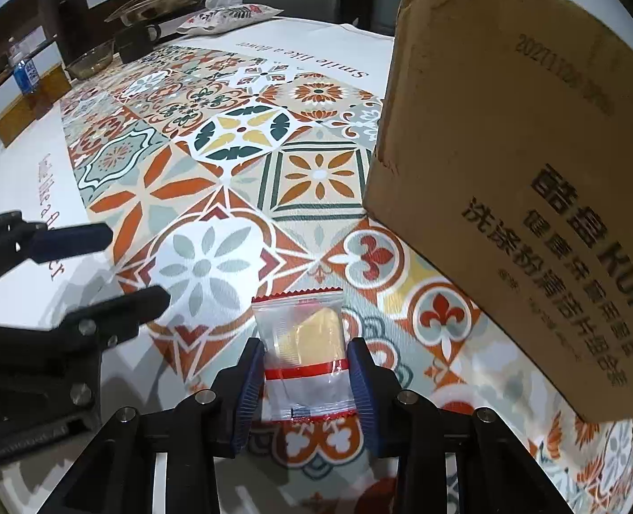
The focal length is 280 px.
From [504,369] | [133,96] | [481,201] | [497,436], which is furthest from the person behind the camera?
[133,96]

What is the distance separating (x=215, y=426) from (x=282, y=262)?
0.10m

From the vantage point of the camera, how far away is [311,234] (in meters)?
0.16

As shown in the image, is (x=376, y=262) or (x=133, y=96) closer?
(x=376, y=262)

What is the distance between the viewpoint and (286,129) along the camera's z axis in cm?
21.4

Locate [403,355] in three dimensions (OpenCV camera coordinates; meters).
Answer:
(0.044, 0.048, 0.126)

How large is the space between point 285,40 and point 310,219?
41.5 cm

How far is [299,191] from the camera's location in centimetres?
17.6

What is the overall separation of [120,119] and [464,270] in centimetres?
38.6

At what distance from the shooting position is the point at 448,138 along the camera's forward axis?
89 millimetres

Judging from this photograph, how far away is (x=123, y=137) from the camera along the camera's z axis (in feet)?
0.74

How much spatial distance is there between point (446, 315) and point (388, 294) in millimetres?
36

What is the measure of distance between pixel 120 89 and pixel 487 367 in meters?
0.58

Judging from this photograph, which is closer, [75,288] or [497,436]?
[497,436]

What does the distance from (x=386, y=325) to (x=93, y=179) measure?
27.8 cm

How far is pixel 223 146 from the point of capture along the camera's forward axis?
203 millimetres

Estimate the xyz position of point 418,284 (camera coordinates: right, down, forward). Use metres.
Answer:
(0.057, 0.015, 0.146)

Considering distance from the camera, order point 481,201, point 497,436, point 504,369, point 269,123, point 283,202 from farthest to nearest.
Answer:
point 269,123, point 283,202, point 504,369, point 481,201, point 497,436

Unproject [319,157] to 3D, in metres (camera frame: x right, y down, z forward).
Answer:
(0.003, -0.074, 0.196)

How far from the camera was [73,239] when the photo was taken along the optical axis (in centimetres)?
10.8

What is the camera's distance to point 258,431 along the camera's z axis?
0.11 meters

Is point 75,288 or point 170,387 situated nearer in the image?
point 170,387

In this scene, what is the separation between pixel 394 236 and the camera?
0.526 ft
